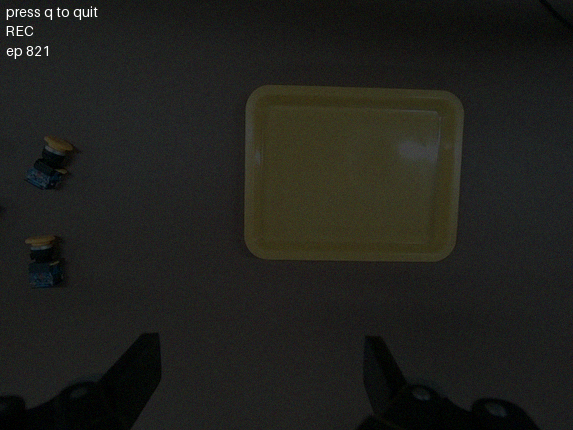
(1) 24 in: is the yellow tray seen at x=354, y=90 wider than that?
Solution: no
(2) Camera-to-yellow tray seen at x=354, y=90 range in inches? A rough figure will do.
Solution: 21 in or so.
